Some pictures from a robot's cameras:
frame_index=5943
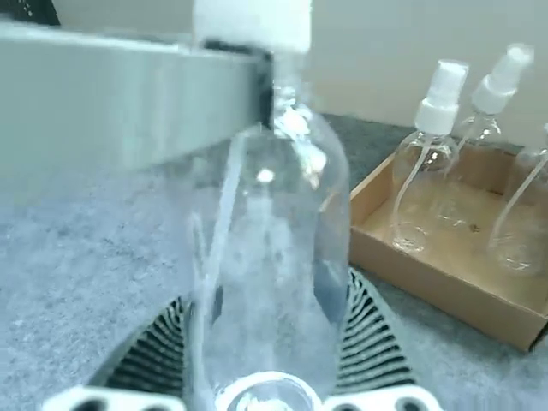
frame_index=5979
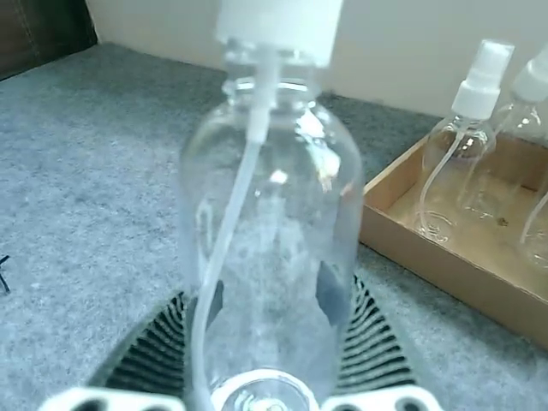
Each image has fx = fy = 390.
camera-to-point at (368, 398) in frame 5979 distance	8 cm
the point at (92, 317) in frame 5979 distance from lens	26 cm
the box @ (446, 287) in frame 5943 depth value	25 cm
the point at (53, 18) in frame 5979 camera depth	63 cm
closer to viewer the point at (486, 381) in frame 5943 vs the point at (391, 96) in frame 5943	The point at (486, 381) in frame 5943
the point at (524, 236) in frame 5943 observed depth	32 cm
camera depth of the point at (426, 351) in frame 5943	25 cm
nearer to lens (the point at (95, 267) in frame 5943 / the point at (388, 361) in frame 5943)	The point at (388, 361) in frame 5943
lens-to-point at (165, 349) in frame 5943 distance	13 cm
